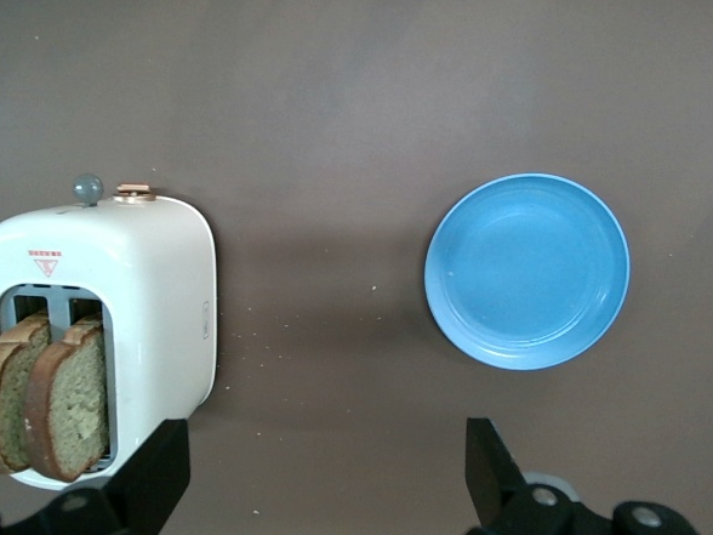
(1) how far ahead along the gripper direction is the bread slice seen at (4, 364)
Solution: Around 14.3 cm.
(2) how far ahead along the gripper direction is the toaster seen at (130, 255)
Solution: Around 17.8 cm.
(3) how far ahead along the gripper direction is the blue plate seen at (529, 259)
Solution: Around 31.7 cm.
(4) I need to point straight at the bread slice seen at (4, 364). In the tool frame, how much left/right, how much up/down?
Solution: 22.6 cm to the left; 2.7 cm down.
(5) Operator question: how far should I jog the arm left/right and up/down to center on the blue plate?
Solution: 18.3 cm to the right; 2.4 cm up.
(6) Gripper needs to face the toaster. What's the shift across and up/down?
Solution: 15.5 cm to the left; 4.2 cm up.
